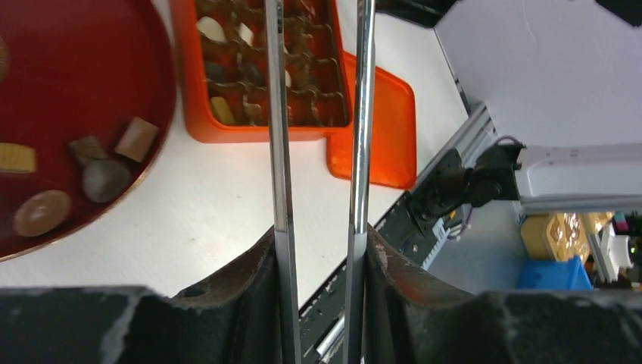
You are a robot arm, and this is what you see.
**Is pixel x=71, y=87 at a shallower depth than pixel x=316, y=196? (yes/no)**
Yes

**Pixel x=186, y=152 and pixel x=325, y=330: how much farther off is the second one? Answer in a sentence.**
Pixel x=325, y=330 sits 8.1 cm further back.

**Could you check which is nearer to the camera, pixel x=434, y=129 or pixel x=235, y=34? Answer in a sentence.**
I'd say pixel x=235, y=34.

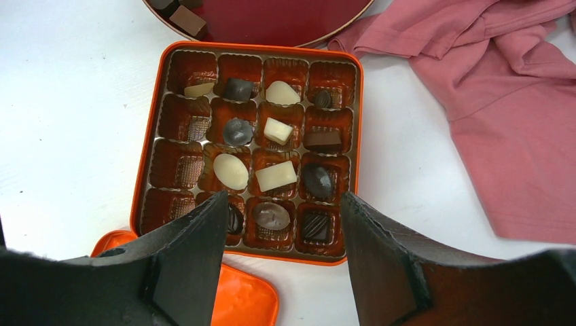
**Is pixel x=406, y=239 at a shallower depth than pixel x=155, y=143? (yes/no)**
Yes

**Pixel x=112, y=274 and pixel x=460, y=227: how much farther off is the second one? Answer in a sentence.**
Pixel x=460, y=227 sits 23.6 cm further back.

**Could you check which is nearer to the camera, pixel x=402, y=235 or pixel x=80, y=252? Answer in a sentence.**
I'd say pixel x=402, y=235.

